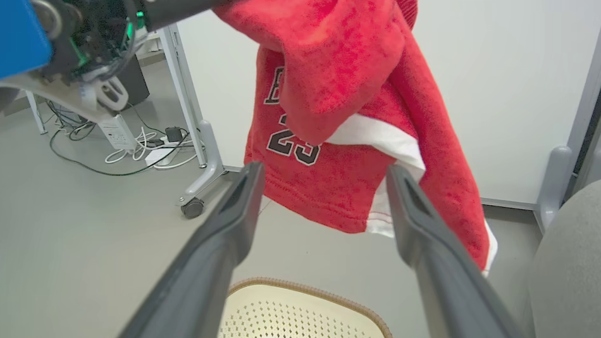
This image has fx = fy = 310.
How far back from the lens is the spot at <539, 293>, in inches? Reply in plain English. The z-distance from the camera to the spot at <539, 293> is 16.8in.
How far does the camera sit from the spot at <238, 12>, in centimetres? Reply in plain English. In camera coordinates, the spot at <238, 12> has a depth of 12.4cm.
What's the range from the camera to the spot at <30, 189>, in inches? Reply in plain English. Along the camera's viewing axis, the spot at <30, 189> is 49.6in out.
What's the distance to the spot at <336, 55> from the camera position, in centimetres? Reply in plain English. The depth of the spot at <336, 55> is 12.0cm.
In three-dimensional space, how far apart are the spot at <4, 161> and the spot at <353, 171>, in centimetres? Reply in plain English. Between the spot at <4, 161> and the spot at <353, 171>, the distance is 196.8cm.
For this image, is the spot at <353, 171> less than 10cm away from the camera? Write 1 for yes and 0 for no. 0
